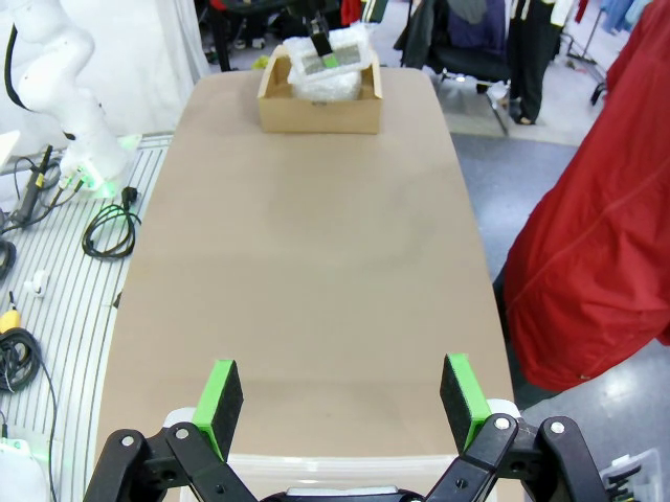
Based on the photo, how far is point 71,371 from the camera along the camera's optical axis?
2.014 feet

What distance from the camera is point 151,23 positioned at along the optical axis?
140.5 cm

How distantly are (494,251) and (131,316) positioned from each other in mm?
1581

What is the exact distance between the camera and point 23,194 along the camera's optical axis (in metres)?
0.79

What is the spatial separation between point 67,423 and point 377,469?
1.922ft

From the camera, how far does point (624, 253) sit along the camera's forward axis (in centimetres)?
39.9

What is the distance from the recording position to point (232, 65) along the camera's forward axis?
244.2 cm

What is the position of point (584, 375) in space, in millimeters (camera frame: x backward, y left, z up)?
(-537, -427, -200)

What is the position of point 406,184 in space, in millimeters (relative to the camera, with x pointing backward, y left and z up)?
(-682, -130, 137)

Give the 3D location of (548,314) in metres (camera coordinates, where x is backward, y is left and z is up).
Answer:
(-0.552, -0.346, -0.089)

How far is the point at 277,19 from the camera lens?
256.9 centimetres

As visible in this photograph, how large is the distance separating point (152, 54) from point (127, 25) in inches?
8.54

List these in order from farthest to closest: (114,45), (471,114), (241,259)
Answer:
(471,114) > (114,45) > (241,259)

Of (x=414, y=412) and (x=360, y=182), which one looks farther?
(x=360, y=182)

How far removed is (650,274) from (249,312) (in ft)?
1.85

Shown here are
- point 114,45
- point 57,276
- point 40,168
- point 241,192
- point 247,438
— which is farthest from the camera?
point 114,45

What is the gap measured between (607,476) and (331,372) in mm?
1366

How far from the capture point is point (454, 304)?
55.5cm

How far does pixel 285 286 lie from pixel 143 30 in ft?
5.42

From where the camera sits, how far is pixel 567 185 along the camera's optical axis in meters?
0.51

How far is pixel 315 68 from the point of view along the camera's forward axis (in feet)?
2.17

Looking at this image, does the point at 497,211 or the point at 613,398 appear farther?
the point at 497,211

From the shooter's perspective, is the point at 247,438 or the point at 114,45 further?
the point at 114,45
